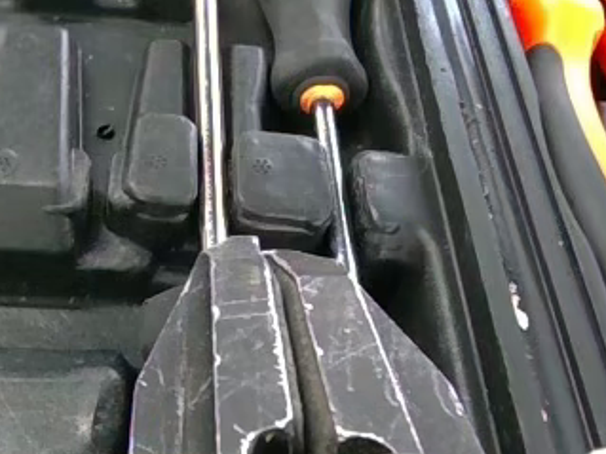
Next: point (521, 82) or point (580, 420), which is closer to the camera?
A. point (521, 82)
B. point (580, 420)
B
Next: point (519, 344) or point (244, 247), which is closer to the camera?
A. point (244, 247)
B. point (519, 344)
A
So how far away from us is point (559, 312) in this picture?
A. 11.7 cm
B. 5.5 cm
A
